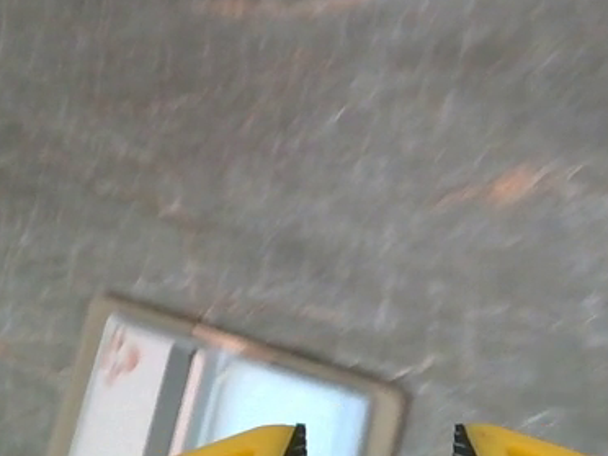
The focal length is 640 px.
Depth of the spot at pixel (201, 40) from the viewer?
31.7 centimetres
The spot at pixel (581, 0) — depth?
23.4 centimetres
what is distance of the spot at pixel (10, 82) to the camera
37.5 centimetres
Which one is closer up, the spot at pixel (577, 345) or the spot at pixel (344, 98)?
The spot at pixel (577, 345)
